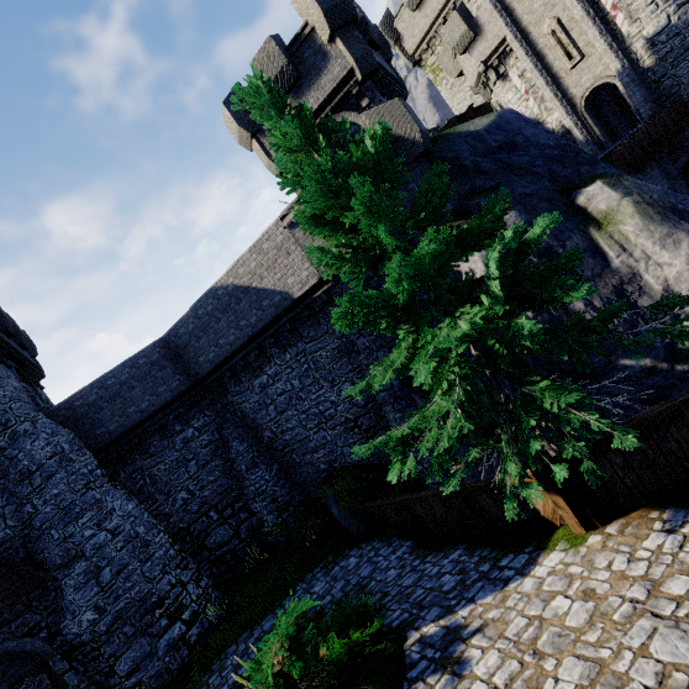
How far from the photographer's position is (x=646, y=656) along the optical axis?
4.01m

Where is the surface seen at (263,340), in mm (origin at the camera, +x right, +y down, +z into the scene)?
(-3230, -172, 15509)

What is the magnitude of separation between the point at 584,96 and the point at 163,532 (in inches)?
1164

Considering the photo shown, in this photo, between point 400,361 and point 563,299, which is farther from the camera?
point 400,361

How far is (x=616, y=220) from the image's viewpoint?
10704 millimetres

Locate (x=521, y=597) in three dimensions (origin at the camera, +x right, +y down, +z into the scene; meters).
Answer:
(2.54, 3.64, 5.82)

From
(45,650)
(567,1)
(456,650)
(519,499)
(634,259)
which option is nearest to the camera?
(456,650)

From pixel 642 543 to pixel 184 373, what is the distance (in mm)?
16559

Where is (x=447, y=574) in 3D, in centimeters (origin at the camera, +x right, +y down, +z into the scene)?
(199, 450, 781)

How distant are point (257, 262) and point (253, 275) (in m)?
0.56

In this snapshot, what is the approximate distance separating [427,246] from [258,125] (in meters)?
14.4

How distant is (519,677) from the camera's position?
14.9ft

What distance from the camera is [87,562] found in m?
13.2

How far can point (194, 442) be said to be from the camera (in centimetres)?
1780

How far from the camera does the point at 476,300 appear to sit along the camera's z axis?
6.71 metres

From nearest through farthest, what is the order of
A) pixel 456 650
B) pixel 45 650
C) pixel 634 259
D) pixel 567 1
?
pixel 456 650
pixel 634 259
pixel 45 650
pixel 567 1

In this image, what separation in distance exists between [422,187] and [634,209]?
6.31 m

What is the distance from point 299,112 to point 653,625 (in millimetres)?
9569

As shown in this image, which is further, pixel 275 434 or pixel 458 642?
pixel 275 434

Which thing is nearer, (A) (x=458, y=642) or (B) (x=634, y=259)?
(A) (x=458, y=642)

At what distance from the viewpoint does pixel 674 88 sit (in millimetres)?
19410

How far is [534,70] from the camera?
2229 cm

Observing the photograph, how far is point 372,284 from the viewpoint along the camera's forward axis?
13462mm
